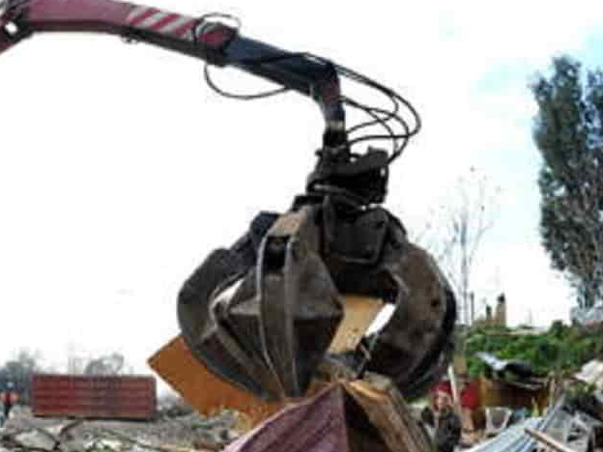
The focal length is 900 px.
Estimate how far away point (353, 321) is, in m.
4.254
